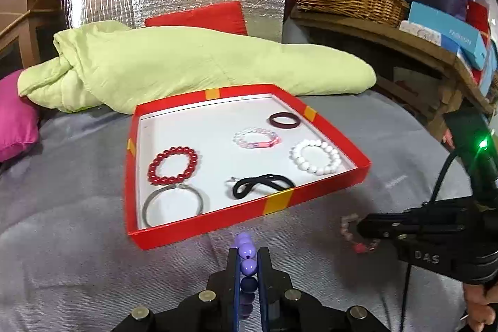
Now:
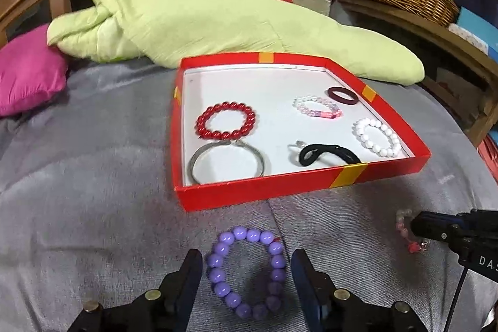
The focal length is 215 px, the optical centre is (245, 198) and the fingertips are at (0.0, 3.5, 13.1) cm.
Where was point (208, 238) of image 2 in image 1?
[160, 271]
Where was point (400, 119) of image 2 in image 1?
[339, 135]
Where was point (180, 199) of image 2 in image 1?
[135, 241]
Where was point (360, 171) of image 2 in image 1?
[289, 196]
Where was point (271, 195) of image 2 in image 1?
[209, 229]
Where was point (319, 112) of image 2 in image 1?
[257, 144]
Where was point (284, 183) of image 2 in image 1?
[219, 218]
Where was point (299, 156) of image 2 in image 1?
[233, 191]
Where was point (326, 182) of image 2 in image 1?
[258, 211]
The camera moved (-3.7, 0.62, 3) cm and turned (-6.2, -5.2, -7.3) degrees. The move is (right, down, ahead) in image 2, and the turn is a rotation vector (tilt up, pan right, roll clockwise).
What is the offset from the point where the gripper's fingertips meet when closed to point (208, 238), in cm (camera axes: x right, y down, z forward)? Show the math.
In image 1: (160, 271)
Lens distortion: too large to triangulate
Depth by eye ≈ 14.4 cm
Right of the camera = (x - centre x) · depth / focal length = (208 - 245) · 14.4 / 215 = -2.5 cm
Down from the camera = (y - centre y) · depth / focal length = (238 - 198) · 14.4 / 215 = 2.7 cm
From the fingertips = (right, down, depth) - fingertips = (-2.5, 2.7, 14.4) - (0.0, 3.5, 13.1) = (-2.5, -0.8, 1.3) cm
Between the fingers? no
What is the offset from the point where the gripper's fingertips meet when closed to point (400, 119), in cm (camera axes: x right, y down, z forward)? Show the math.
In image 1: (339, 135)
Lens distortion: too large to triangulate
Depth by eye ≈ 20.9 cm
Right of the camera ≈ 20.0 cm
Down from the camera ≈ -10.2 cm
From the fingertips = (right, down, depth) - fingertips = (20.0, -10.2, 20.9) - (0.0, 3.5, 13.1) = (20.0, -13.7, 7.8) cm
Between the fingers? no
